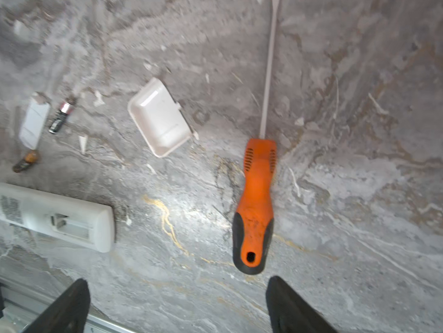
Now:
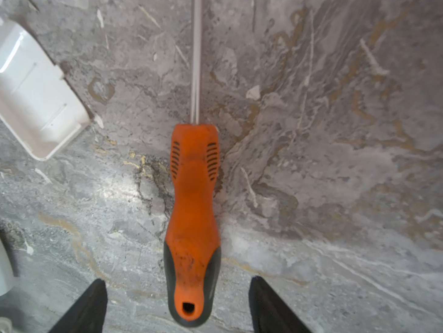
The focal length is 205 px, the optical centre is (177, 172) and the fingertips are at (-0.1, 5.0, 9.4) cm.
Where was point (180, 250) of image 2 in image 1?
[249, 215]
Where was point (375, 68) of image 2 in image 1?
[379, 110]
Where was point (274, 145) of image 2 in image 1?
[312, 154]
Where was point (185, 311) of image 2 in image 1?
[248, 259]
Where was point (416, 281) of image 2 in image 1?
[426, 261]
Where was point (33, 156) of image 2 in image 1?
[154, 154]
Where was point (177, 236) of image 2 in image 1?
[247, 207]
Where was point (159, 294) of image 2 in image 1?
[220, 262]
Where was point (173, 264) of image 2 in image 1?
[242, 225]
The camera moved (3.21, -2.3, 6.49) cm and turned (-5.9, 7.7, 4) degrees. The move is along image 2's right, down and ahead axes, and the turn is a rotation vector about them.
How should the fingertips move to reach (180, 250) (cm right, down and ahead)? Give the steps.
In image 1: (249, 215)
Lens distortion: small
With the camera's turn undone = (249, 215) rotated by (5.9, -7.7, -4) degrees = (220, 188)
Disparity in y = 188 − 250 = -62 px
Pixels from centre = 188 − 172 = 16 px
Depth = (focal length × move down − pixels from centre × move ahead) / disparity = (205 × (-2.3) − 16 × 6.49) / (-62) = (-471.5 − 103.84) / (-62) = -575.34 / (-62) = 9.3 cm
Right of the camera ≈ 0.2 cm
Down from the camera ≈ 3.3 cm
From the fingertips = (right, down, depth) − fingertips = (0.2, 3.3, 9.3) − (-0.1, 5.0, 9.4) = (0.3, -1.7, -0.1) cm
Between the fingers? maybe
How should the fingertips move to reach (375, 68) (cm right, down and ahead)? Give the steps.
In image 1: (379, 110)
Lens distortion: small
With the camera's turn undone = (379, 110) rotated by (5.9, -7.7, -4) degrees = (332, 82)
Disparity in x = 332 − 375 = -43 px
Pixels from centre = 332 − 177 = 155 px
Depth = (focal length × move right − pixels from centre × move ahead) / disparity = (205 × 3.21 − 155 × 6.49) / (-43) = (658.05 − 1005.95) / (-43) = -347.9 / (-43) = 8.1 cm
Right of the camera ≈ 7.9 cm
Down from the camera ≈ -3.9 cm
From the fingertips = (right, down, depth) − fingertips = (7.9, -3.9, 8.1) − (-0.1, 5.0, 9.4) = (8.0, -8.9, -1.3) cm
Between the fingers? no
